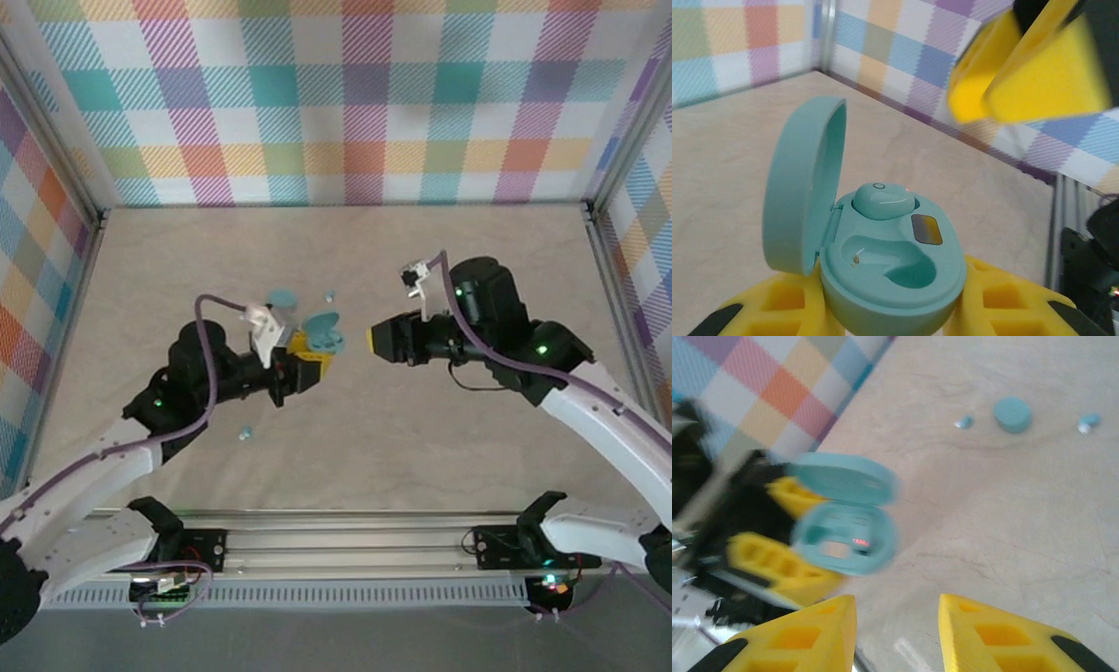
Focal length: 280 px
**Question:** Which has the larger depth value, the spot at pixel (816, 655) or the case at (843, 539)?
**Answer:** The case at (843, 539).

**Question:** Which is further off, the spot at pixel (741, 563) or the spot at pixel (873, 643)?
**Answer:** The spot at pixel (873, 643).

**Question:** How much farther from the viewer is the spot at pixel (1005, 450) than the spot at pixel (1107, 570) in centimetres?
**Answer:** Approximately 12.1 centimetres.

**Question:** farther from camera: the spot at pixel (1062, 534) than the spot at pixel (1005, 378)? Write 1 for yes and 0 for no.
**Answer:** 0

